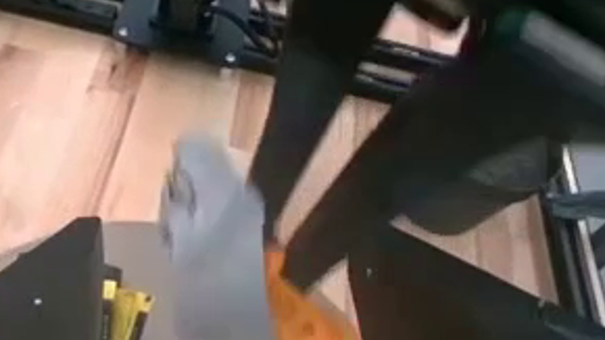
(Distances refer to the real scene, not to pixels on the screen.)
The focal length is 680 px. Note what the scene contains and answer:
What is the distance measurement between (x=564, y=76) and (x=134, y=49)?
1.874 feet

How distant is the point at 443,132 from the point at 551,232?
0.55 m

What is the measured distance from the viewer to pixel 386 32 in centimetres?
77.2

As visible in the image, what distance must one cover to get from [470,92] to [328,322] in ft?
0.17

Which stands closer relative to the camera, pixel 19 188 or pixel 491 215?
pixel 19 188

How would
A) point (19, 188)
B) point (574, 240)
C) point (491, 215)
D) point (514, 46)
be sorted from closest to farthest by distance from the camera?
point (514, 46) → point (19, 188) → point (491, 215) → point (574, 240)

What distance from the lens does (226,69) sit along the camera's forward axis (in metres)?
0.67

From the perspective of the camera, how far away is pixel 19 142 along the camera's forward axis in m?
0.55

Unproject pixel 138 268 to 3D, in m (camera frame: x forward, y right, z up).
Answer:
(0.513, -0.127, -0.076)

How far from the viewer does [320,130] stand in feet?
0.46

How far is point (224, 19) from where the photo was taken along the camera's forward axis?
663 millimetres

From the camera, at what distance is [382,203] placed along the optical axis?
0.14 m

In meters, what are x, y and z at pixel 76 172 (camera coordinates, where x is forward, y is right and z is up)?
(0.546, -0.190, -0.002)

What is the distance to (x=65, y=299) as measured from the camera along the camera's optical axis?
7.5 centimetres

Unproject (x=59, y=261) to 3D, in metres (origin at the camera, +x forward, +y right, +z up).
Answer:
(0.082, -0.031, -0.012)

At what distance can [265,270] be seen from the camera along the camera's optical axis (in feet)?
0.48

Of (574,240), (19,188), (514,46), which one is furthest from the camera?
(574,240)

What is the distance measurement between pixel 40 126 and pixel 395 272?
52.9 centimetres

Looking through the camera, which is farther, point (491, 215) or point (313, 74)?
point (491, 215)

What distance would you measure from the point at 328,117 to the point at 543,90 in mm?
39

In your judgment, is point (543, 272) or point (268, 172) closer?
point (268, 172)

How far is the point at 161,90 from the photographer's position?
0.63 m

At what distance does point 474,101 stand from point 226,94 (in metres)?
0.53
